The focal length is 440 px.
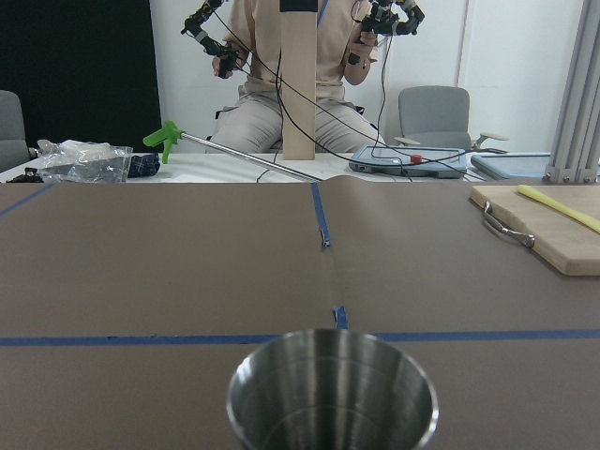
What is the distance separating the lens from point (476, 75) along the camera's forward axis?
249.9 centimetres

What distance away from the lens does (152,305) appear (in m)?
0.338

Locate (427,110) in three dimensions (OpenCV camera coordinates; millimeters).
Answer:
(695, -640, 2378)

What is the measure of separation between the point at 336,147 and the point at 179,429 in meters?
1.279

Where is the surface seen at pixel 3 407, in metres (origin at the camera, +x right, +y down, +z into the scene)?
(-0.166, 0.101, 0.242)

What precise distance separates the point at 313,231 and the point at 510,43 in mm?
2516

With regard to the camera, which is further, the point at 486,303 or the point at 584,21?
the point at 584,21

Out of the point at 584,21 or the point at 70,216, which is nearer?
the point at 70,216

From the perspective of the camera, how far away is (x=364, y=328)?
309 mm

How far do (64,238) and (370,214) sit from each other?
1.108ft

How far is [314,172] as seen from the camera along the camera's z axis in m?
1.105

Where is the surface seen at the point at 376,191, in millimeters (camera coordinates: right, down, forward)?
(104, -49, 599)

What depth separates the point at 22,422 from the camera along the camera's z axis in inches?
9.14

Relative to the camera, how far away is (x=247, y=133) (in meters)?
1.444

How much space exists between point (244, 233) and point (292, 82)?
2.748 ft

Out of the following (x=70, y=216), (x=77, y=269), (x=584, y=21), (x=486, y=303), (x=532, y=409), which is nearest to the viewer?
(x=532, y=409)

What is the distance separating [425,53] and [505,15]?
0.475 m

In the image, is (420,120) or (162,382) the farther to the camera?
(420,120)

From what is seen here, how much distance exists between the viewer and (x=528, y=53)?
247.3 centimetres

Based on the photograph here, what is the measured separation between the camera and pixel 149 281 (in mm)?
372

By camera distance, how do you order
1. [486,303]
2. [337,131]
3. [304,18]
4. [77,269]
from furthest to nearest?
[337,131] > [304,18] > [77,269] > [486,303]

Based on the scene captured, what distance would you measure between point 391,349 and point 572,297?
181 mm

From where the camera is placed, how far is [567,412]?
238mm
